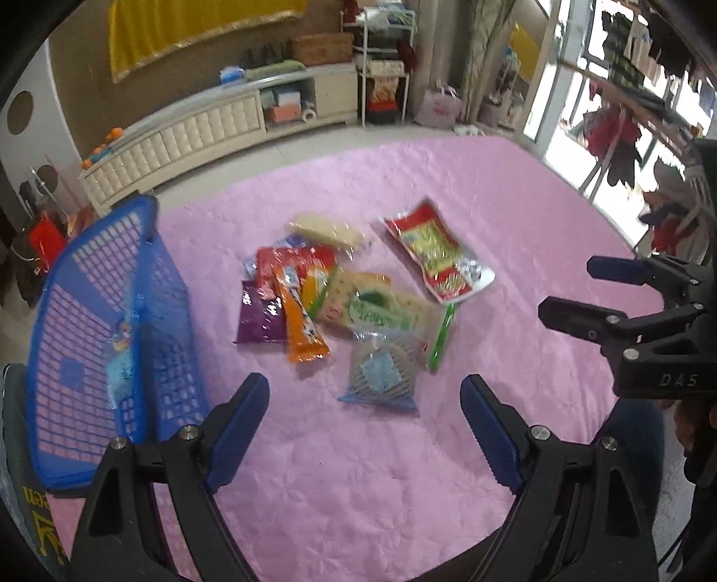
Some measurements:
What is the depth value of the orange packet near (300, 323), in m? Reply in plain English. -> In this image, the depth of the orange packet near (300, 323) is roughly 0.250 metres.
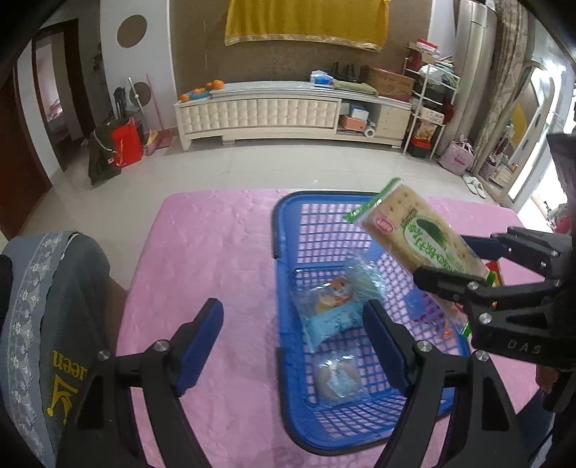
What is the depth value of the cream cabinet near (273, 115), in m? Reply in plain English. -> In this image, the depth of the cream cabinet near (273, 115) is roughly 1.323 metres.
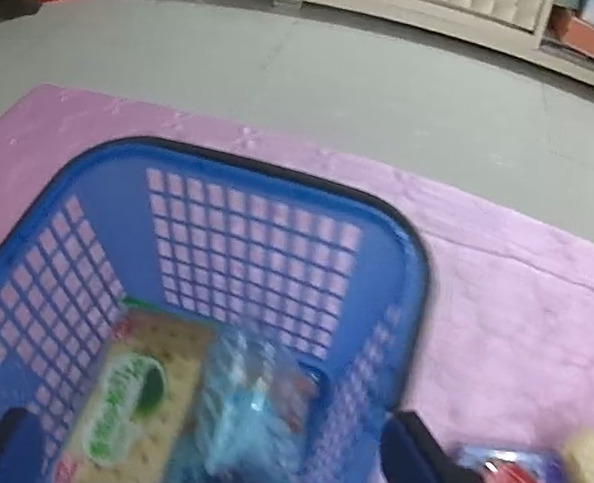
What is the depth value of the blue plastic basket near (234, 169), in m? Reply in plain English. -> In this image, the depth of the blue plastic basket near (234, 169) is roughly 0.232 metres.
